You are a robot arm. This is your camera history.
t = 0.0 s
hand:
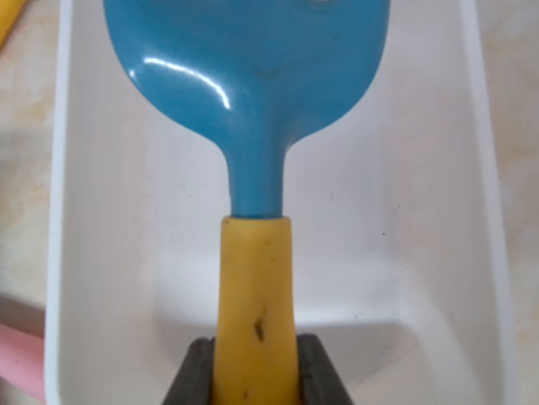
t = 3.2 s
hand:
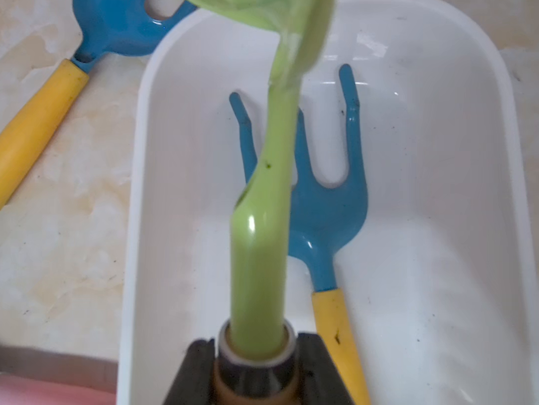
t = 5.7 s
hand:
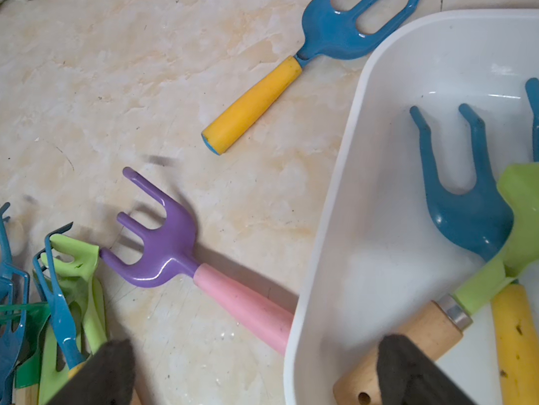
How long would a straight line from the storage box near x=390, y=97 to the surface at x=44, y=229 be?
About 36 centimeters
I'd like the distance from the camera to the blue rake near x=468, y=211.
About 21 centimeters
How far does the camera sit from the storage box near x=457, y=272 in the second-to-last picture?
About 19 centimeters
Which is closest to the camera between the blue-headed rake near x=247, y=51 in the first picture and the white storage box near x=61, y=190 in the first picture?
The blue-headed rake
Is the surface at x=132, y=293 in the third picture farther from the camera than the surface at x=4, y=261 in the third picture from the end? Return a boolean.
True
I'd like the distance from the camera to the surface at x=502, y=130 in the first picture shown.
About 19 centimeters
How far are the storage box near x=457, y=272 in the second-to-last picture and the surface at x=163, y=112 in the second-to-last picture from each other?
About 17 centimeters
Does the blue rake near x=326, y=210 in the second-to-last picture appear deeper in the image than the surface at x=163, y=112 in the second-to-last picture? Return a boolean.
True
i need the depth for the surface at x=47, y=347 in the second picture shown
About 21 centimeters
